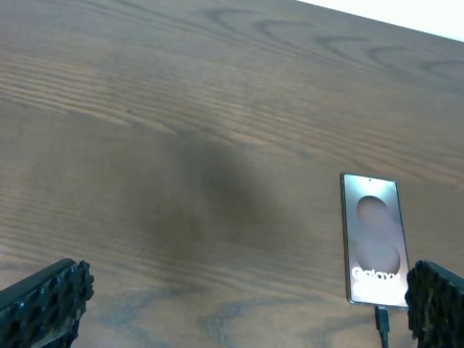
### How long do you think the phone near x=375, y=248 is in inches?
6.2 in.

